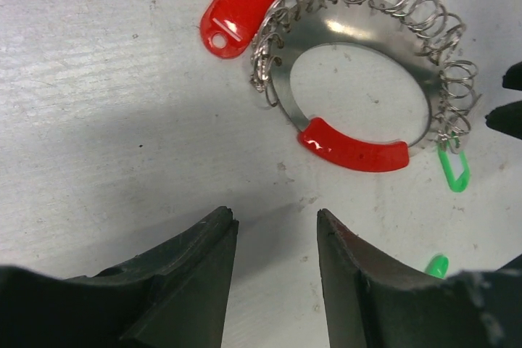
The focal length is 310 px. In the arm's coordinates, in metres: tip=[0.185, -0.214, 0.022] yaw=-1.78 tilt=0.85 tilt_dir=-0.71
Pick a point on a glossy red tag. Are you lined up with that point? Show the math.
Glossy red tag: pixel (231, 19)
Where the gripper would land if it went straight down: (261, 206)
Error right in the picture ≈ -0.015 m
Error up in the picture ≈ 0.087 m
Picture right, in the arm's axes = (cos(yaw), sin(yaw)) = (cos(-1.78), sin(-1.78)) = (-0.208, -0.978)
Picture up, in the arm's axes = (-sin(yaw), cos(yaw)) = (0.978, -0.208)
Move = error right * picture right + error up * picture up = -0.015 * (-0.208, -0.978) + 0.087 * (0.978, -0.208) = (0.088, -0.003) m
Target = tip + move = (0.185, -0.214) + (0.088, -0.003) = (0.273, -0.217) m
Length of the move = sqrt(0.088^2 + (-0.003)^2) = 0.088 m
Lined up (within 0.02 m)? 0.088 >= 0.02, so no
